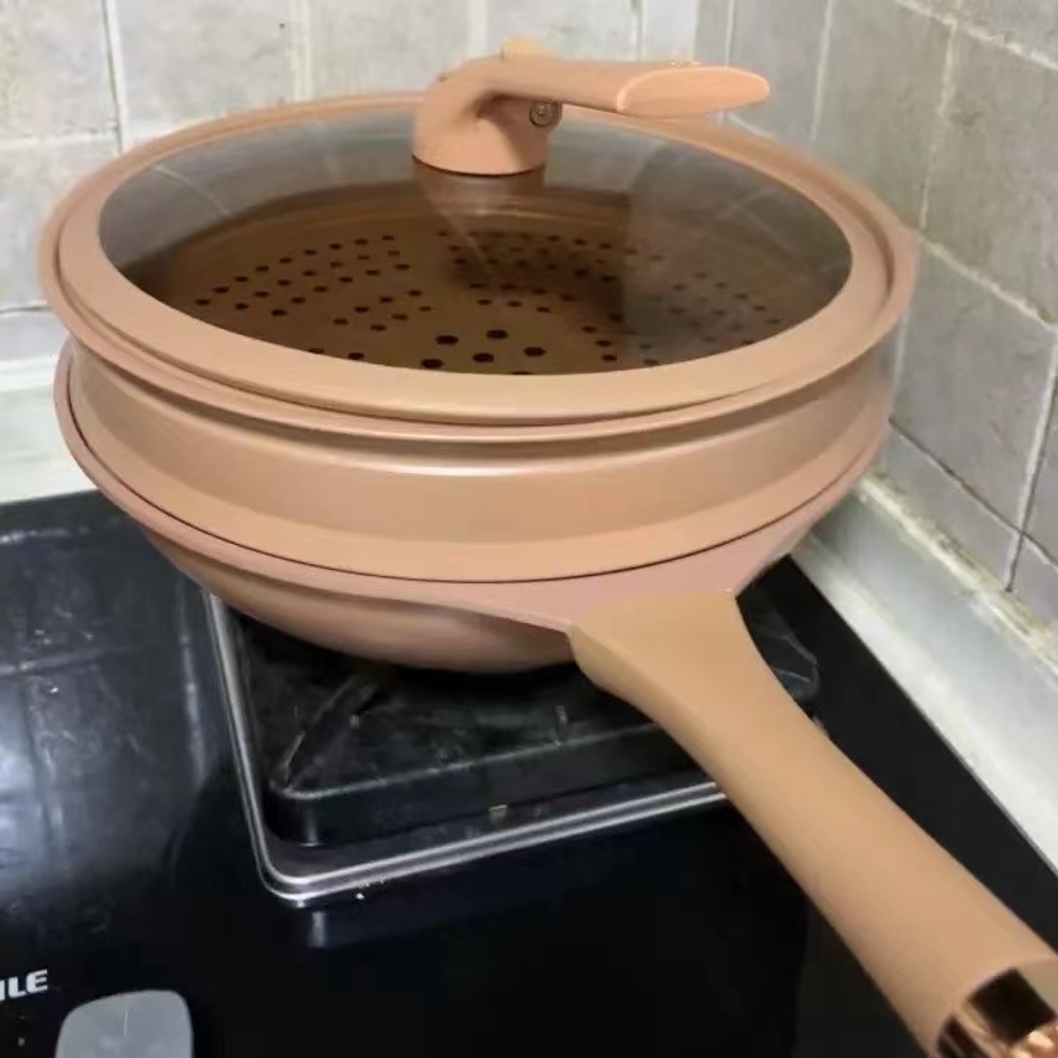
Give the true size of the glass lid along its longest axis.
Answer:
29.2 centimeters
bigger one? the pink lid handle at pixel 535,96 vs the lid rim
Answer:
The lid rim
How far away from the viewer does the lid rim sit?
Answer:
73.2 centimeters
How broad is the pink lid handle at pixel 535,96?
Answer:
4.2 centimeters
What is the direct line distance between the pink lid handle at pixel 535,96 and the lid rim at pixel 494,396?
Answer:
18.6 centimeters
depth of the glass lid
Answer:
88.0 centimeters
